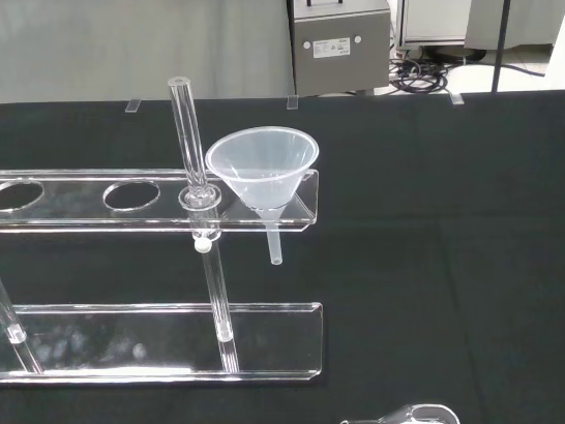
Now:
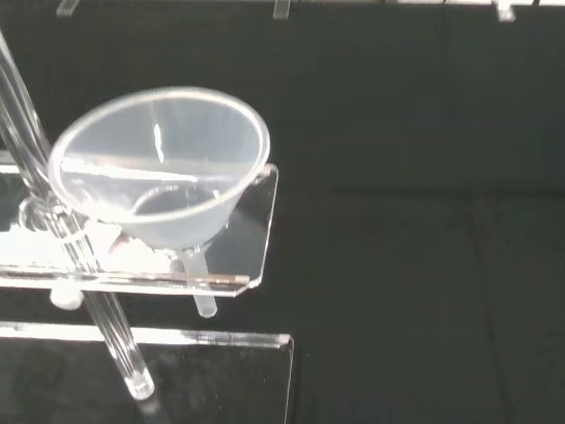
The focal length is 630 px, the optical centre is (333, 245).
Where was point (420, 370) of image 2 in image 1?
[409, 319]
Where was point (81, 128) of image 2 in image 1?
[216, 147]
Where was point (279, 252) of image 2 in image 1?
[307, 256]
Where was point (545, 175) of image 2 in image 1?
[489, 201]
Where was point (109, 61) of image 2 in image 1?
[171, 142]
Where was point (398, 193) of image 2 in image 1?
[387, 217]
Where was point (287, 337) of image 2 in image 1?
[318, 304]
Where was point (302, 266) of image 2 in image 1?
[324, 263]
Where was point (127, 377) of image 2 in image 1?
[219, 323]
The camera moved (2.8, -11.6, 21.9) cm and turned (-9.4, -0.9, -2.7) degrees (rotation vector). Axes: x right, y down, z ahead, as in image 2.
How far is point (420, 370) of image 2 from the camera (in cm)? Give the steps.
In image 1: (409, 319)
Lens distortion: small
Without the rotation = (409, 319) rotated by (9.4, 0.9, 2.7) degrees = (417, 219)
Shift in y = 219 - 370 = -151 px
Pixels from centre = 219 - 245 = -26 px
Depth = (focal length · move down - pixels from centre · move ahead) / shift = (630 · (-11.6) - (-26) · 21.9) / (-151) = (-7308 - (-569.4)) / (-151) = -6738.6 / (-151) = 44.6 cm
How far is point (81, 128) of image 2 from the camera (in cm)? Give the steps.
In image 1: (216, 147)
Lens distortion: small
Without the rotation = (216, 147) rotated by (9.4, 0.9, 2.7) degrees = (229, 32)
Shift in x = 229 - 81 = 148 px
Pixels from centre = 229 - 333 = -104 px
Depth = (focal length · move right - pixels from centre · move ahead) / shift = (630 · 2.8 - (-104) · 21.9) / 148 = (1764 - (-2277.6)) / 148 = 4041.6 / 148 = 27.3 cm
